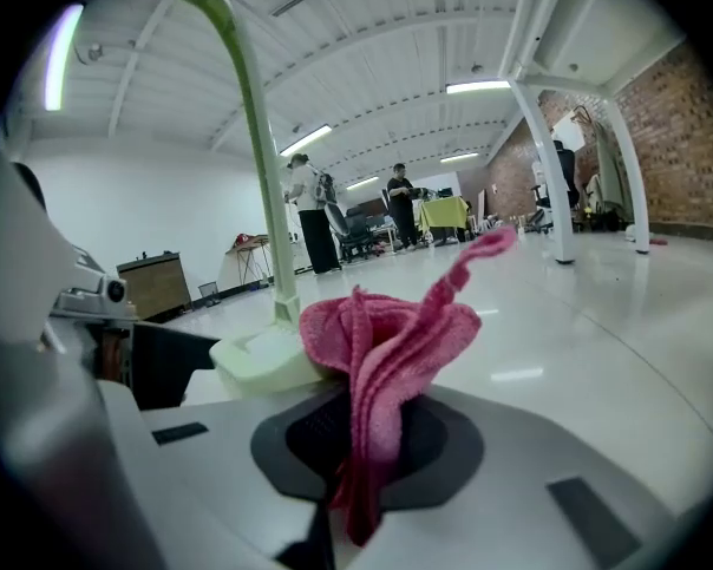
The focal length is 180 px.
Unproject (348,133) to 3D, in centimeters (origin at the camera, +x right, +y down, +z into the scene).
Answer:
(-22.2, -336.6, 331.2)

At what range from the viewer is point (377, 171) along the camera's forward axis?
551.3 cm

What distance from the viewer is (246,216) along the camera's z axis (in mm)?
3117

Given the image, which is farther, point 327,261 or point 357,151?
point 357,151

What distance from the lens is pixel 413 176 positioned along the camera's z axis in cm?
529.4

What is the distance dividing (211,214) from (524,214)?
6.467m

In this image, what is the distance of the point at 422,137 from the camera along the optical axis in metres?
3.698

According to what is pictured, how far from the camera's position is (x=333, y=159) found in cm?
434.8

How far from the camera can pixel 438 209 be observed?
2.403 m

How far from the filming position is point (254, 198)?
3292 mm

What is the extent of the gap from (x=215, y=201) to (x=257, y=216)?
0.904 metres

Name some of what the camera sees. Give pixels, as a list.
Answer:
- pink cloth (390, 340)

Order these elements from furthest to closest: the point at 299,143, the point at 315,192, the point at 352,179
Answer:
the point at 352,179 > the point at 299,143 > the point at 315,192

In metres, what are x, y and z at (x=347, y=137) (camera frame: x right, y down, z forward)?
(-0.254, -3.397, 3.458)

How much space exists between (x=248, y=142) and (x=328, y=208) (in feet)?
8.862

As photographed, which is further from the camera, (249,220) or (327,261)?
(249,220)

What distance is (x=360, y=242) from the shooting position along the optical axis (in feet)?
10.786

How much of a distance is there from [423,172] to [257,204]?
5046 millimetres
